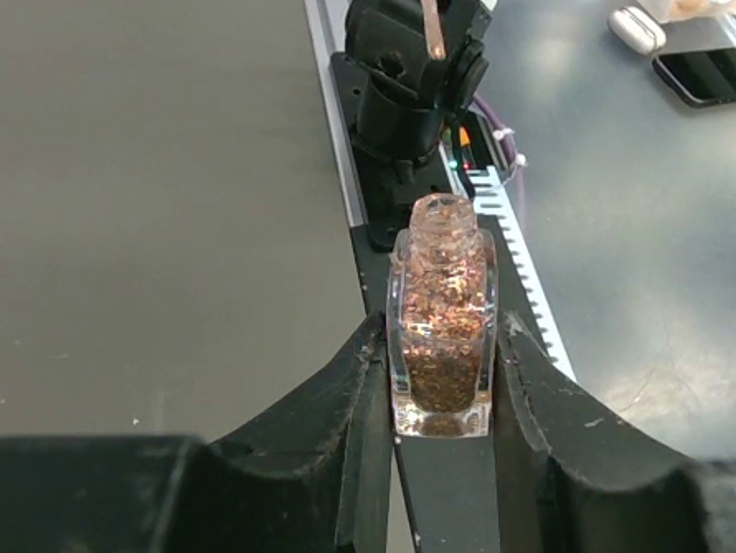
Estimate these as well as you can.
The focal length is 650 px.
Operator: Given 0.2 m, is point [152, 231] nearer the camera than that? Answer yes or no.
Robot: No
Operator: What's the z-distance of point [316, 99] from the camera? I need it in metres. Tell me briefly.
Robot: Point [316, 99] appears at a camera distance of 0.513 m.
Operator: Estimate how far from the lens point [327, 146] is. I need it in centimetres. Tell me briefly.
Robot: In camera coordinates, point [327, 146] has a depth of 48.8 cm.
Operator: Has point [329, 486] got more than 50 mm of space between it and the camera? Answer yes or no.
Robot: Yes
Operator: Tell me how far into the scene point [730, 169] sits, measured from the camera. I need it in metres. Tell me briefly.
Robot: Point [730, 169] has a depth from the camera of 0.580 m.
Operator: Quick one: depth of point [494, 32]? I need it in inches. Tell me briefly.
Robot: The z-distance from the camera to point [494, 32] is 24.4 in.
